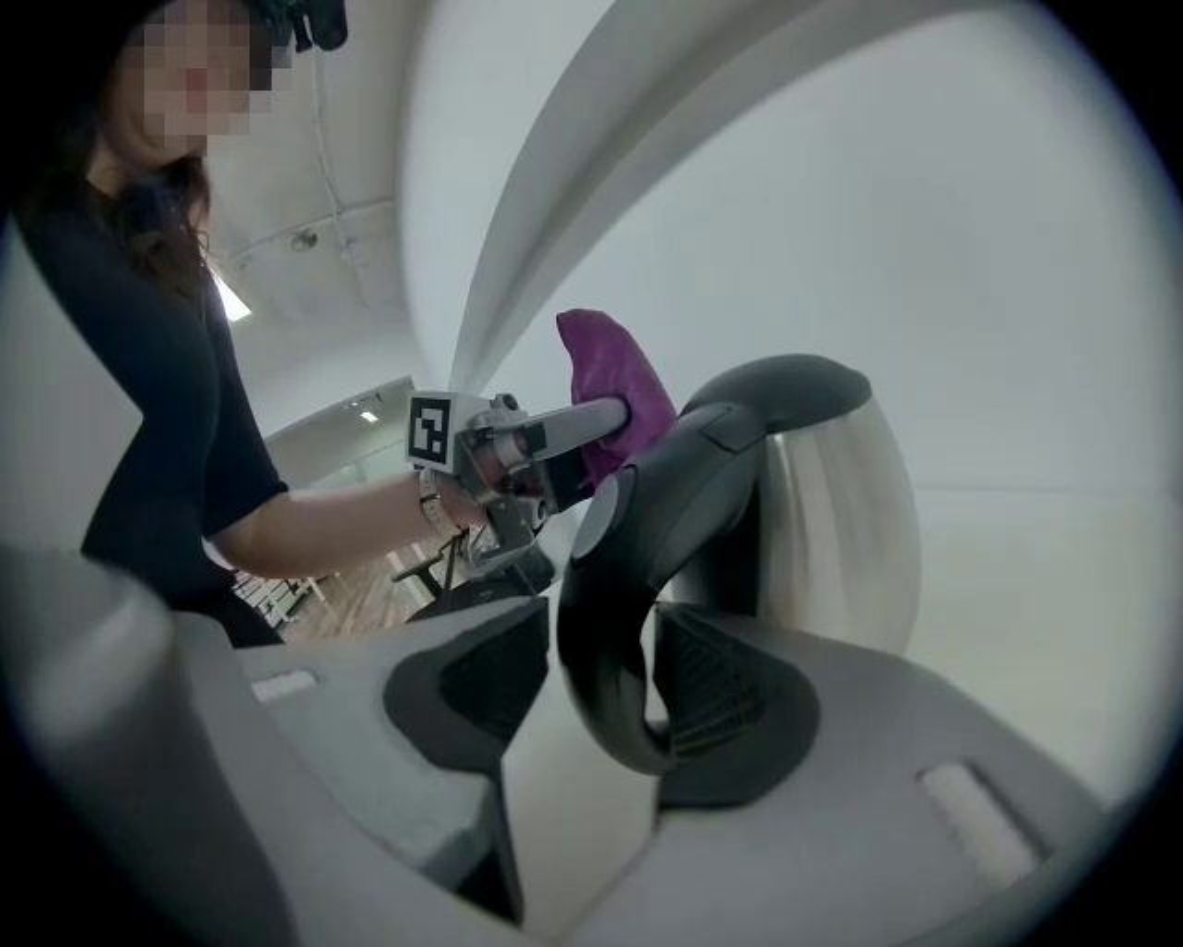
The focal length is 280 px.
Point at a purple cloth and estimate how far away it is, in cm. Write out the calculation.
Pixel: (610, 363)
Edges: (572, 401), (661, 383)
Apparent size = √((661 − 572)² + (401 − 383)²) = 91 px
True size ≈ 6.9 cm
Distance = focal length × true size ÷ apparent size = 280 × 6.9 ÷ 91 = 21.2 cm
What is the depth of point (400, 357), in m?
2.554
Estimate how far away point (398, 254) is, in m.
1.776
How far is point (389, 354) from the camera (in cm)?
249.2
